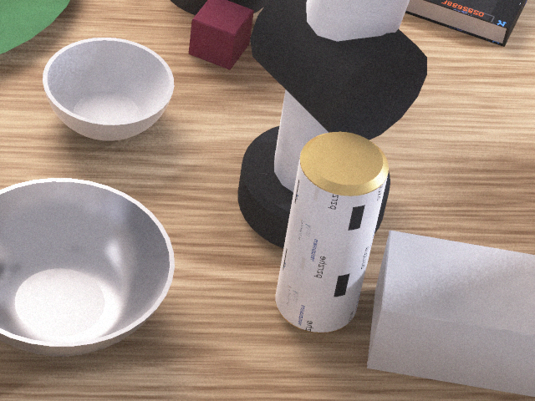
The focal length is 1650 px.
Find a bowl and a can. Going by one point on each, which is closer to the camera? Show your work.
Bowl: at (108, 87), depth ≈ 118.0 cm
Can: at (330, 230), depth ≈ 97.7 cm
Depths: 97.7 < 118.0
Closer: can
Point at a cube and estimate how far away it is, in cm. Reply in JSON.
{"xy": [221, 32], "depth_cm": 119.6}
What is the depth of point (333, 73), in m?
0.988
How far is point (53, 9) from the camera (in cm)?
122.0
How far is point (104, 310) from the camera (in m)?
1.037
